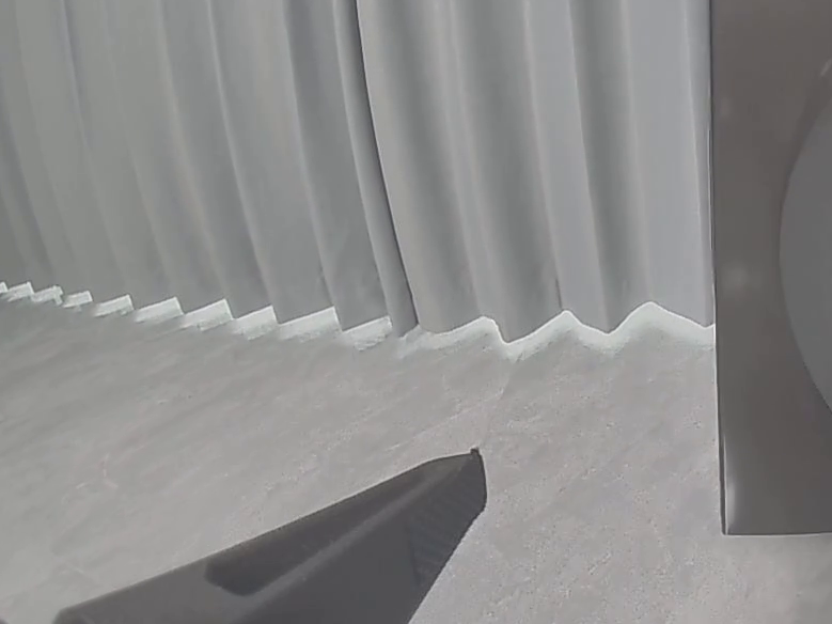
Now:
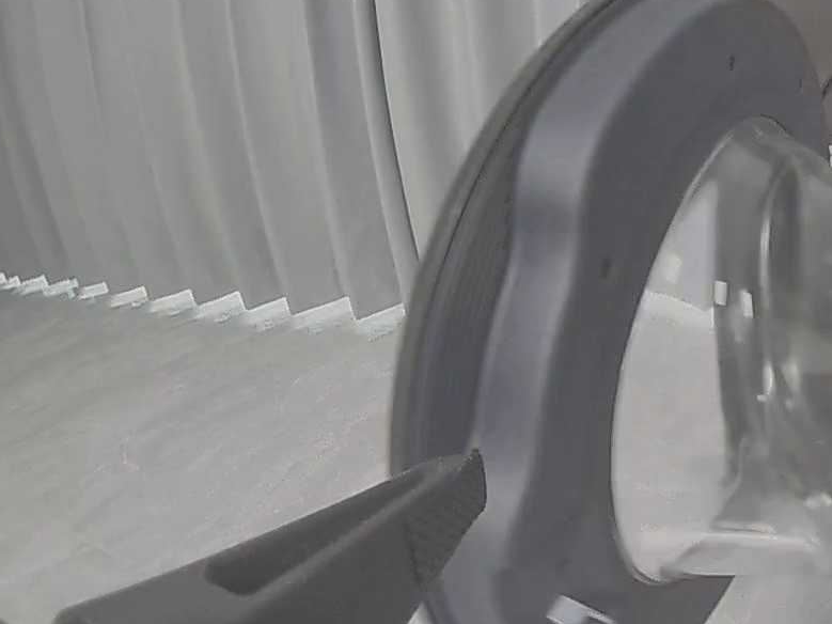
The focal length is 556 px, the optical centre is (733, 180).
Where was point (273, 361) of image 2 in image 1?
[256, 375]
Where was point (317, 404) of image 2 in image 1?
[299, 422]
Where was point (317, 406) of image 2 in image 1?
[299, 424]
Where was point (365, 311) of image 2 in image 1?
[351, 322]
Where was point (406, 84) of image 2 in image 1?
[390, 89]
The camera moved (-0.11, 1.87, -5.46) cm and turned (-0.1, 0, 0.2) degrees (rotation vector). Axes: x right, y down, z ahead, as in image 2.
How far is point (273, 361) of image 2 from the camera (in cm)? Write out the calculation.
Same point in image 1: (256, 375)
Lens distortion: too large to triangulate
Depth by eye: about 97.9 cm
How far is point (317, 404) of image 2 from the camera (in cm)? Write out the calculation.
Same point in image 1: (299, 422)
Lens distortion: too large to triangulate
Depth by eye: about 87.9 cm
